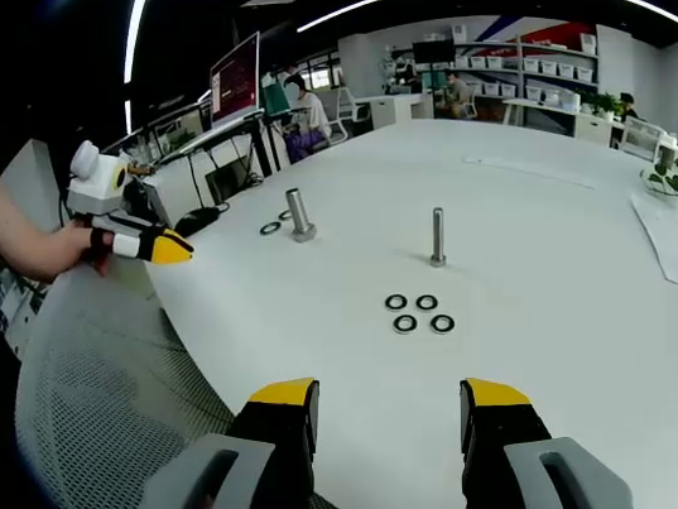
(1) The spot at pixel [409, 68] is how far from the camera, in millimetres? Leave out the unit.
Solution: 3673
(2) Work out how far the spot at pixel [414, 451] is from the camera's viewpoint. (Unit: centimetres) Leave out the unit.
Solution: 12.5
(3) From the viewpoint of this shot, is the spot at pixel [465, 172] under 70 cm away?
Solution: Yes.
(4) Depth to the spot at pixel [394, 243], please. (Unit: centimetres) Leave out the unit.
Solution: 30.7
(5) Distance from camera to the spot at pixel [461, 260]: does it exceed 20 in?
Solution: No.
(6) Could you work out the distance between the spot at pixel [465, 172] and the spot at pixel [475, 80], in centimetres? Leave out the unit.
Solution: 489.7
